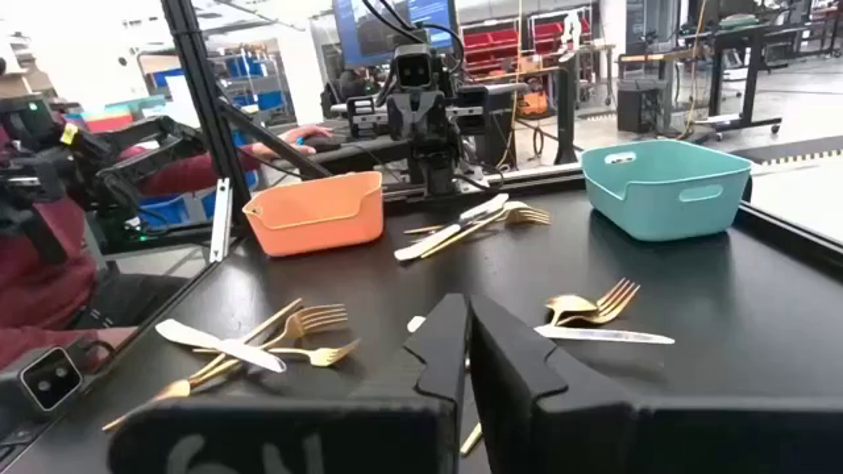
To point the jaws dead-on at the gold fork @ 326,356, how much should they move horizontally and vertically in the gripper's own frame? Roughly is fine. left: 10 centimetres, then down: 17 centimetres
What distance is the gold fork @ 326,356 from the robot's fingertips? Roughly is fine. 29 centimetres
